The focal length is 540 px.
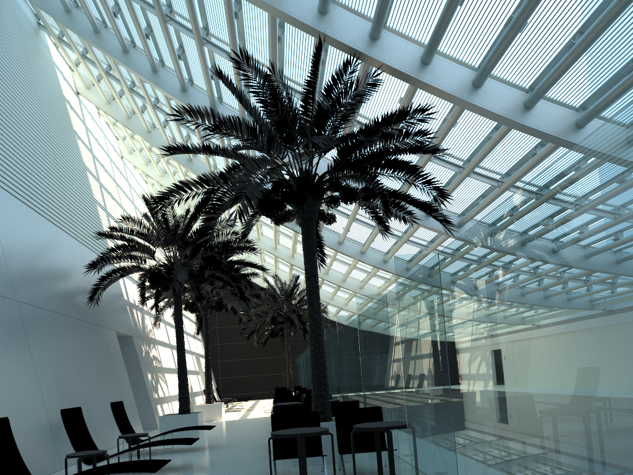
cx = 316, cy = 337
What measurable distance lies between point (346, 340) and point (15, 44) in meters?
12.5

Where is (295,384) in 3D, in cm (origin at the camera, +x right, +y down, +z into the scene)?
(-156, 340, 3935)

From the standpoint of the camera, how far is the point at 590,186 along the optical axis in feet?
10.2

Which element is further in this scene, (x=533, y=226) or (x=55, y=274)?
(x=55, y=274)

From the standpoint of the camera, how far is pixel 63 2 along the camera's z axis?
14.5 meters

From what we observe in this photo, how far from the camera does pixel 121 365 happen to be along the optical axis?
1597cm

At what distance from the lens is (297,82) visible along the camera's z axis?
12188 mm

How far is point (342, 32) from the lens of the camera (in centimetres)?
905

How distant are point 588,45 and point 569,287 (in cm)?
593

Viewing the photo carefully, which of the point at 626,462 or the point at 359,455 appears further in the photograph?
the point at 359,455

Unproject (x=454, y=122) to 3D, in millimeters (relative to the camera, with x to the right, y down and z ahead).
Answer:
(2671, -4156, 10419)

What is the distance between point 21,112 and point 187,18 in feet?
16.5

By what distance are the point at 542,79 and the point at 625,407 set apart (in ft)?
26.0

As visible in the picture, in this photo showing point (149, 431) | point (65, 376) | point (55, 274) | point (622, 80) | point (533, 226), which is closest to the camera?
point (533, 226)

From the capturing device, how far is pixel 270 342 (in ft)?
129

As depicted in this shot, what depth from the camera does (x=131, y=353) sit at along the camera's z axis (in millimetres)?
18294

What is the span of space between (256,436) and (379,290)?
14859 millimetres

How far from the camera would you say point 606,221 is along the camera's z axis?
9.76 ft

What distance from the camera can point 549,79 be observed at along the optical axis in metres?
8.38

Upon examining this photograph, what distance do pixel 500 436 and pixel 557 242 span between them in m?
1.83

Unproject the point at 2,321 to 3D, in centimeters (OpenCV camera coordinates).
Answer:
(-547, -29, 939)

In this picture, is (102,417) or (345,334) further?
(102,417)

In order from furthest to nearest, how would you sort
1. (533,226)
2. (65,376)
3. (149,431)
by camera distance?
(149,431) > (65,376) > (533,226)
